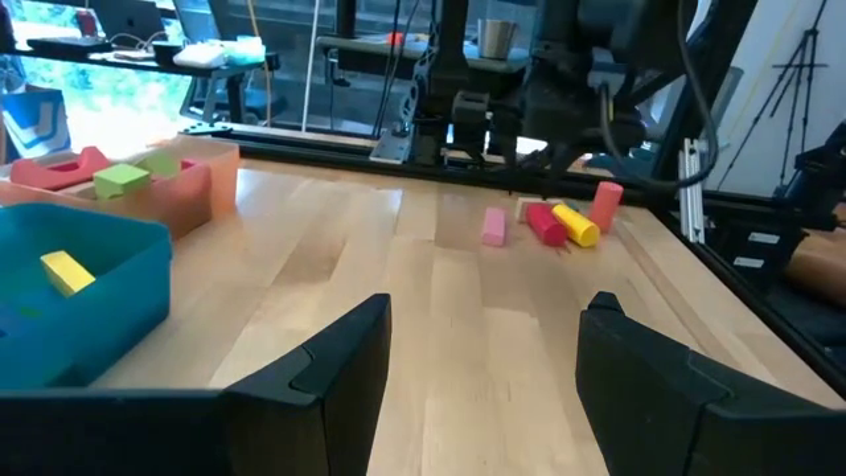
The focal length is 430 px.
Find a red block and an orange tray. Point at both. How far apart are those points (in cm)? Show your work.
Red block: pixel (550, 232), depth ~ 49.5 cm
Orange tray: pixel (183, 200), depth ~ 41.3 cm
Difference across the image ~ 38.1 cm
Depth difference = 49.5 - 41.3 = 8.2 cm
Total distance = sqrt(difference across the image**2 + depth difference**2) = sqrt(38.1**2 + 8.2**2) = 39.0 cm
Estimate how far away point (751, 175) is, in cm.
305.1
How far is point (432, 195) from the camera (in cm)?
59.3
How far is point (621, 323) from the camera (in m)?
0.09
